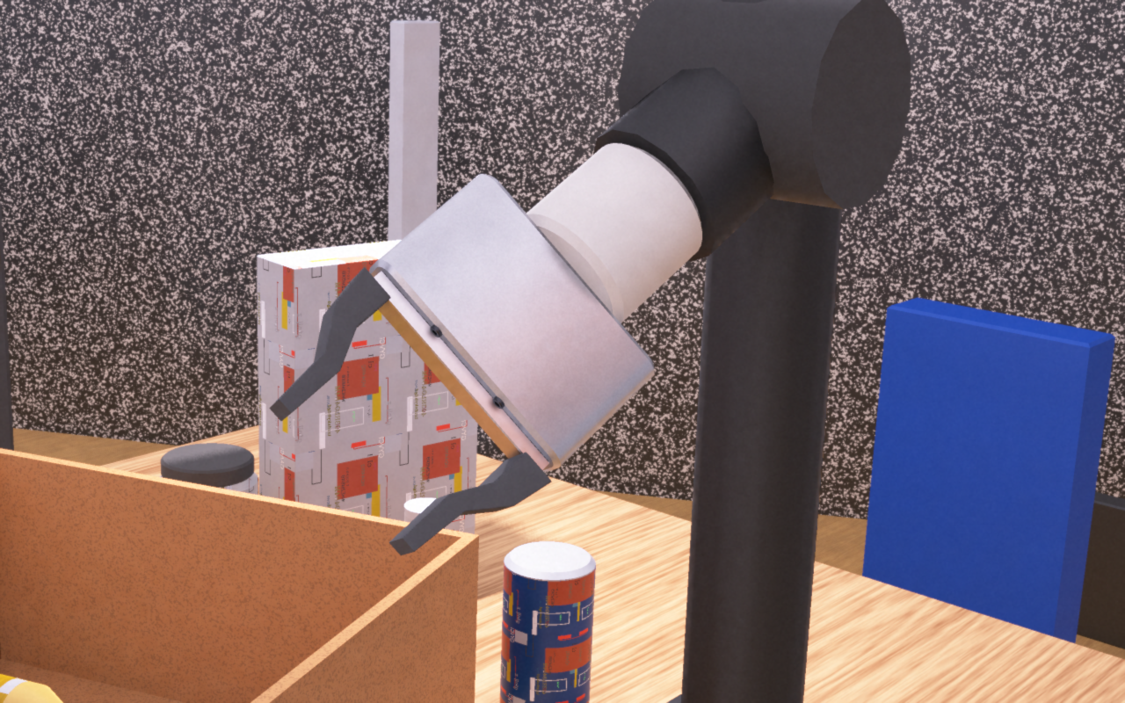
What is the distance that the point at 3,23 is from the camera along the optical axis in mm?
4170

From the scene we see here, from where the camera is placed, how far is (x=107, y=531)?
1131 mm

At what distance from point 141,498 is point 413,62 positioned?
113.72 inches

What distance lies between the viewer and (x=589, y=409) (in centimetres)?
57.0

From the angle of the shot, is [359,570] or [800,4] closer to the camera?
[800,4]

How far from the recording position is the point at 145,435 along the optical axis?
437.8cm

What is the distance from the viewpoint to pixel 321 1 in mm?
3975

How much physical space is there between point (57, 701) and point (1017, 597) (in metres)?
1.271

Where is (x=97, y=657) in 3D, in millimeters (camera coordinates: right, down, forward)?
(-344, 227, 1161)

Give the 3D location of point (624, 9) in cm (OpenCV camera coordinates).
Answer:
(15.1, -83.5, 382.2)

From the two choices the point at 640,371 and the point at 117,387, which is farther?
the point at 117,387

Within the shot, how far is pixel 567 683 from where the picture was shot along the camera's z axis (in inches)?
44.01

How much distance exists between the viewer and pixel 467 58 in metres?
3.933

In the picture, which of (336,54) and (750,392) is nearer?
(750,392)

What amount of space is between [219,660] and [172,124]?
10.582 ft

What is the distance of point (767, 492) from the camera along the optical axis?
0.756m

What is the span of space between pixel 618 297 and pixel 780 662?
28.6 centimetres
